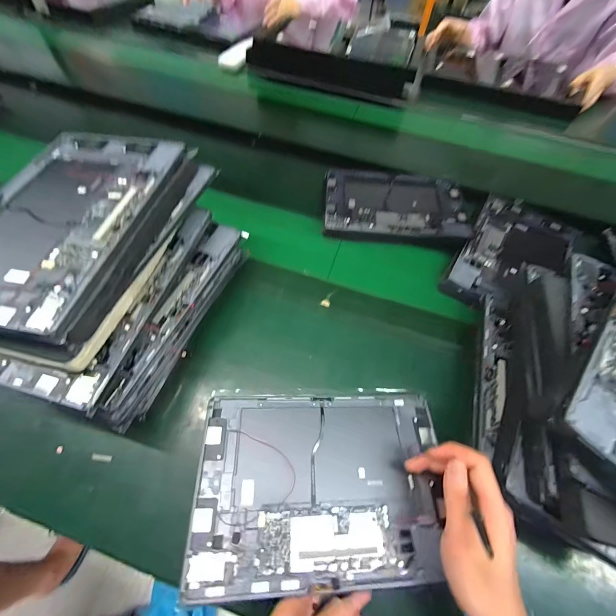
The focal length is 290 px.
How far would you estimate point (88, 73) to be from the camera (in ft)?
3.31

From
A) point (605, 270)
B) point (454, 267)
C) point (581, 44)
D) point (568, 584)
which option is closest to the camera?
point (568, 584)

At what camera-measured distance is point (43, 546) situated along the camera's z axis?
97.7 cm

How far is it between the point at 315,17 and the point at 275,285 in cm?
111.4

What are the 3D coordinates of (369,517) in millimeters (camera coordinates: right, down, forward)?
(59, 203, 282)

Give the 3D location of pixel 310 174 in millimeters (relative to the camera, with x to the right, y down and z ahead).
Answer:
(4, -262, 570)

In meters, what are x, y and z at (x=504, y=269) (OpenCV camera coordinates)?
(0.316, -0.063, 0.470)

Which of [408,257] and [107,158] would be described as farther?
[408,257]

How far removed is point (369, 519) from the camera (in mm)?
281

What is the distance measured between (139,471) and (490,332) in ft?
1.51

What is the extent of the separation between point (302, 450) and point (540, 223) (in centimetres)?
57.0

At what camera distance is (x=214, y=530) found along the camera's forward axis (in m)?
0.26

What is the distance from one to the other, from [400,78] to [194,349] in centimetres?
100.3

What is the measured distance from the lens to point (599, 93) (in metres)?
0.75

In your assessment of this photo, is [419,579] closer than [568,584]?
Yes

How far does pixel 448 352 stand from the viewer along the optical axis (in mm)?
415

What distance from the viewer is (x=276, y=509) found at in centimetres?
27.8

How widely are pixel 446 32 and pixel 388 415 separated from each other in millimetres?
1203

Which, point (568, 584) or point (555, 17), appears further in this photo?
point (555, 17)

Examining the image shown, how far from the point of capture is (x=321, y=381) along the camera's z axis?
388 mm

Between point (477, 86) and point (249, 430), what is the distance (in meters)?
1.06

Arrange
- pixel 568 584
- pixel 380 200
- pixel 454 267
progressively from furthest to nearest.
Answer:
pixel 380 200, pixel 454 267, pixel 568 584

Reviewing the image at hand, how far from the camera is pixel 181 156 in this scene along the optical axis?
33.5 centimetres
